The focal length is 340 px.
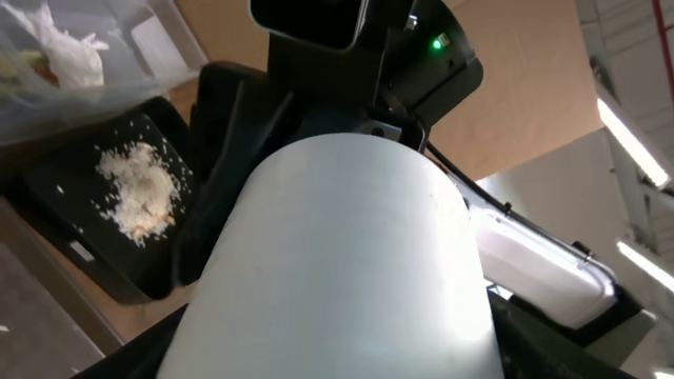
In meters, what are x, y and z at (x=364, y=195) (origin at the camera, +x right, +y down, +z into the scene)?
(0.005, 0.001, 0.073)

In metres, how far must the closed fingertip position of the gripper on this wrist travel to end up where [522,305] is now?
0.26

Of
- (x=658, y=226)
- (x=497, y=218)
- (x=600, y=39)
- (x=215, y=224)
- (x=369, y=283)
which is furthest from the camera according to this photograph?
(x=658, y=226)

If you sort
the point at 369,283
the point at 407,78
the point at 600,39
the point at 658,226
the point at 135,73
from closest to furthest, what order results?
the point at 369,283 < the point at 407,78 < the point at 135,73 < the point at 600,39 < the point at 658,226

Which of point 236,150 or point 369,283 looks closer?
point 369,283

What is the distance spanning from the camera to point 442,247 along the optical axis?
0.07 metres

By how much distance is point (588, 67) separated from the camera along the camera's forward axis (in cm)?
73.7

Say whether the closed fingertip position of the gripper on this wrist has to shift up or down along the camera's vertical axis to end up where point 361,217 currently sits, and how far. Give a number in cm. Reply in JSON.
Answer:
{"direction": "up", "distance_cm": 2.8}

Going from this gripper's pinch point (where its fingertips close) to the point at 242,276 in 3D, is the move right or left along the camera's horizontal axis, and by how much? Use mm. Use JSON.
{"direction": "left", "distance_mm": 17}

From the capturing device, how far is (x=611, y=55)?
2.40 metres

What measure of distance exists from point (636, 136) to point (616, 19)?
84.5cm

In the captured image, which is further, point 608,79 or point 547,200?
point 547,200

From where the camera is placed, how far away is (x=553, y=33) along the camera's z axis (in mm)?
721

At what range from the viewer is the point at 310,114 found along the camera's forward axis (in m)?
0.13

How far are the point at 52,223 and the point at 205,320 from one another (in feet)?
1.15

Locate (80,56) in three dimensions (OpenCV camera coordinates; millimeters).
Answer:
(-285, -148, 371)

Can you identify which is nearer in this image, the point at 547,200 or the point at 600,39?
the point at 600,39

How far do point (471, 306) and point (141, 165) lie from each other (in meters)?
0.49

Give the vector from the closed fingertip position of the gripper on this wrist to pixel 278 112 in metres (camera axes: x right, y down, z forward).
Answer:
(-0.020, -0.061, 0.024)

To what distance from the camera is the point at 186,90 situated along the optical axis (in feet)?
2.13

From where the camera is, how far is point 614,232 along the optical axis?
10.909 ft

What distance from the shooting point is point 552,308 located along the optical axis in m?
0.28

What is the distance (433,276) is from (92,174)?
448 millimetres

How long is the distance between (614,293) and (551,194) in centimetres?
349.0

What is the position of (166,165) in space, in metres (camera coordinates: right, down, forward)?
(-0.257, -0.037, 0.506)

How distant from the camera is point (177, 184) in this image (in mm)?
510

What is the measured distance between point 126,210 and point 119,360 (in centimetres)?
41.8
